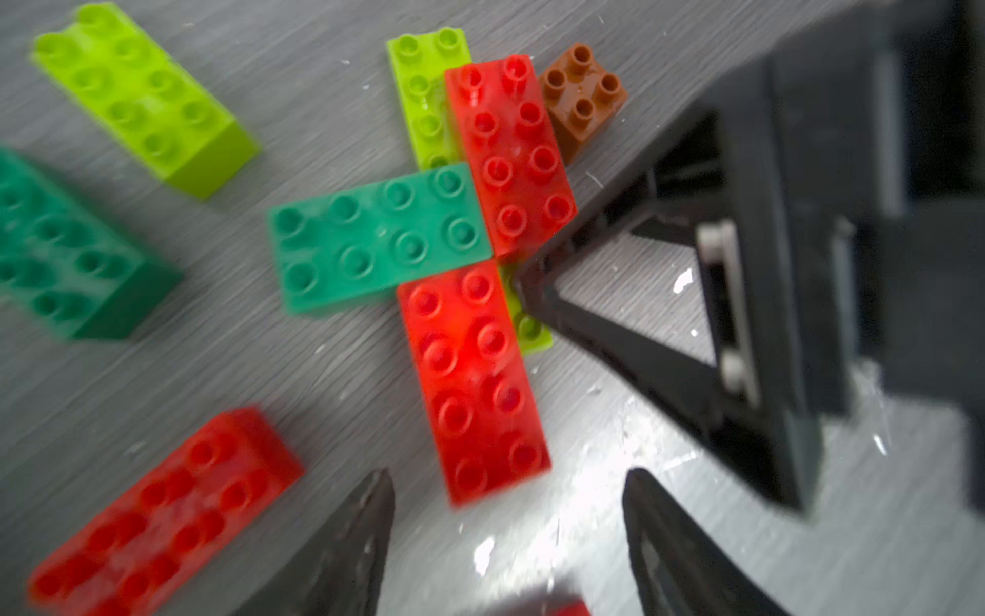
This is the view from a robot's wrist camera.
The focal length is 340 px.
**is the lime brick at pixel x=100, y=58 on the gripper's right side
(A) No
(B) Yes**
A

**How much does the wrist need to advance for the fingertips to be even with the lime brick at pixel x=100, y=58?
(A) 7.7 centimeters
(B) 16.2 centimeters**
A

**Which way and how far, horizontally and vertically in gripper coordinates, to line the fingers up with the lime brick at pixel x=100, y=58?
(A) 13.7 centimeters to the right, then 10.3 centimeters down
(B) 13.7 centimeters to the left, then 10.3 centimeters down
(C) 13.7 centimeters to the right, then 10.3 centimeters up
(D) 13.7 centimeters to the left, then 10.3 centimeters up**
D

